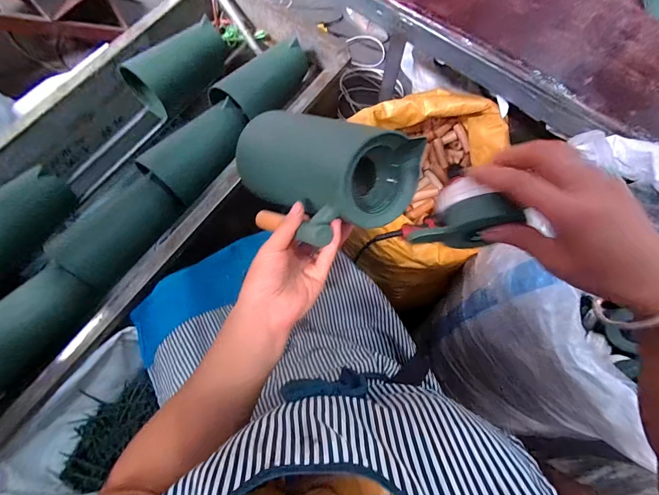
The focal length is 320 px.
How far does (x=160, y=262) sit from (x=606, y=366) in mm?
735

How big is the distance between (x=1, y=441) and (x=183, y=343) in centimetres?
36.9

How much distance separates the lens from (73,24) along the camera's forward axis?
1.372m

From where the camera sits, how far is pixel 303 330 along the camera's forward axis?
1.587 feet

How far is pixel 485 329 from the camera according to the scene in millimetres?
620

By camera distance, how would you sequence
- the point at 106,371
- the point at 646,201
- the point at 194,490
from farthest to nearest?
1. the point at 106,371
2. the point at 646,201
3. the point at 194,490

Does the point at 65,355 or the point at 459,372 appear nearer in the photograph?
the point at 65,355

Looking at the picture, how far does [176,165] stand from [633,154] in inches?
32.55

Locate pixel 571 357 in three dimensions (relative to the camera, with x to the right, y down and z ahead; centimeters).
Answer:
(33.6, 15.2, 44.4)

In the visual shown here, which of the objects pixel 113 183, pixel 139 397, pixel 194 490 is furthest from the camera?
pixel 113 183

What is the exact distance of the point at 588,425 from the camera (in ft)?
1.534

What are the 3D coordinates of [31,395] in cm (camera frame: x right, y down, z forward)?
(-51.5, 25.5, 55.3)

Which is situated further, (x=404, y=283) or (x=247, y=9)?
(x=247, y=9)

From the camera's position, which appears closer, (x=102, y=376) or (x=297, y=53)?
(x=102, y=376)

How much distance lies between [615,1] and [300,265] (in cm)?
84.2

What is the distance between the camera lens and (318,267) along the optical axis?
1.100 feet

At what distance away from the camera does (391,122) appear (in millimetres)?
789

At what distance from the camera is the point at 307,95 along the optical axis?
74.6cm

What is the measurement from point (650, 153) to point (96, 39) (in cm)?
198.9

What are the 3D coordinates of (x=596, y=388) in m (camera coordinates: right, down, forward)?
(0.360, 0.191, 0.430)

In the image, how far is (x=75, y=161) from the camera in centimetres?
84.8

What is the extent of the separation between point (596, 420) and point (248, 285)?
1.675 ft

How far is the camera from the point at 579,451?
71.7 cm
